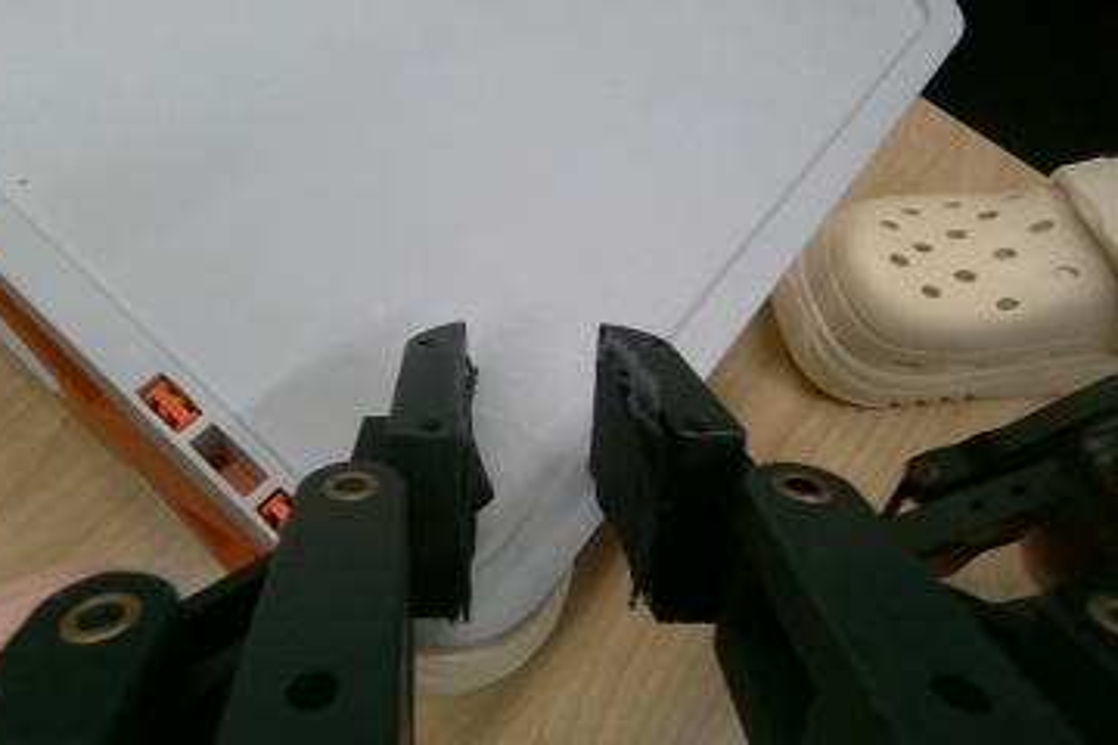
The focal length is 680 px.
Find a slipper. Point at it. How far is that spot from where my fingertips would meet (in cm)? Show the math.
Where the fingertips would meet: pixel (526, 384), depth ~ 11.2 cm
Slipper: pixel (948, 299), depth ~ 29.1 cm
Ahead = object depth - fingertip depth = 29.1 - 11.2 = 17.9 cm
Right of the fingertips ~ 20.0 cm
Down from the fingertips ~ -3.4 cm
Distance = sqrt(ahead**2 + right**2 + down**2) = sqrt(17.9**2 + 20.0**2 + (-3.4)**2) = 27.1 cm
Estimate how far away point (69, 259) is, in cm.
11.3
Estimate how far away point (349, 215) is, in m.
0.127
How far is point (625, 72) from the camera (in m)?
0.159
